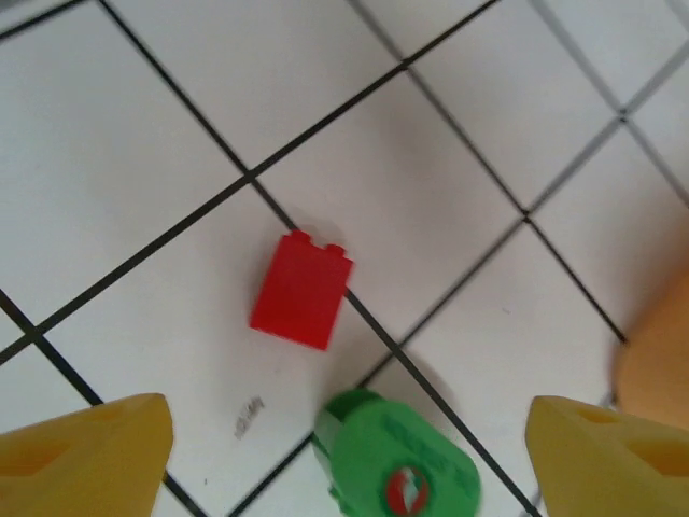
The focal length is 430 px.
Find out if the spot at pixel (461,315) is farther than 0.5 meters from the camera Nope.
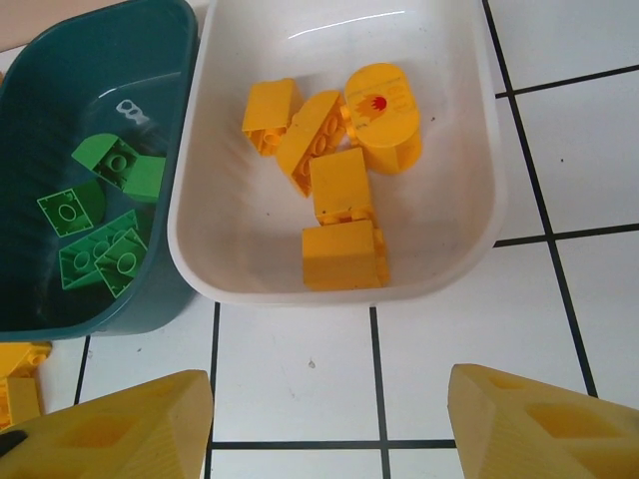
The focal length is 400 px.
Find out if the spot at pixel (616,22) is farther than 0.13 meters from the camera Yep.
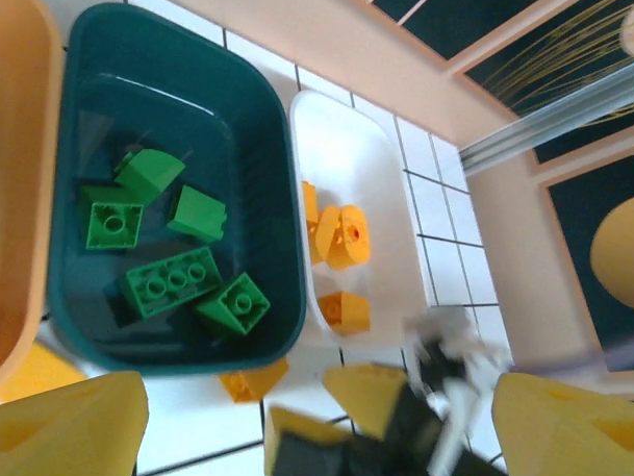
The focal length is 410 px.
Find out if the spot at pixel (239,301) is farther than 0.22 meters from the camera Yep.
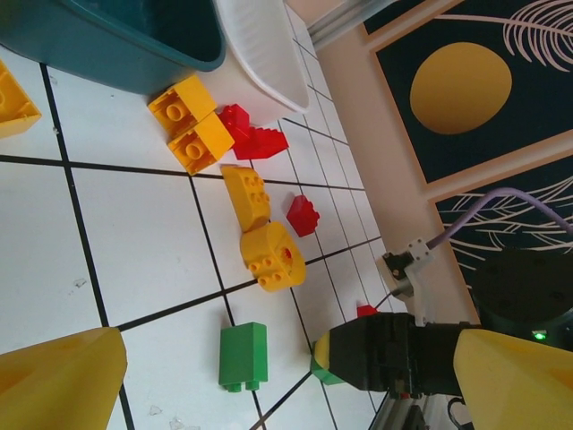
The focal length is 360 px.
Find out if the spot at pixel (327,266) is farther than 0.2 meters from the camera Yep.
